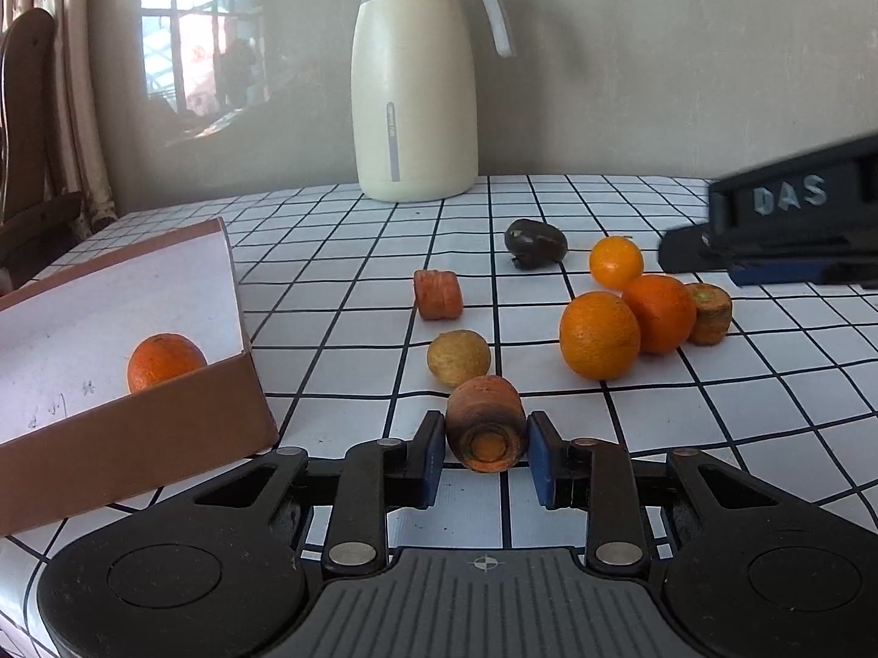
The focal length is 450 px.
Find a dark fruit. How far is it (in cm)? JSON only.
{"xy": [535, 243], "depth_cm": 29.1}
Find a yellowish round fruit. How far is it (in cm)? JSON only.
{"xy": [458, 358], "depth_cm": 19.1}
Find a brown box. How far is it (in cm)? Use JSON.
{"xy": [152, 441], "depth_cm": 13.5}
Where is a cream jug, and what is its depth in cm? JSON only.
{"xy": [417, 76], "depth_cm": 39.0}
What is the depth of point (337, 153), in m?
0.56
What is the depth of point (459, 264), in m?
0.32
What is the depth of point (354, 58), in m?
0.40
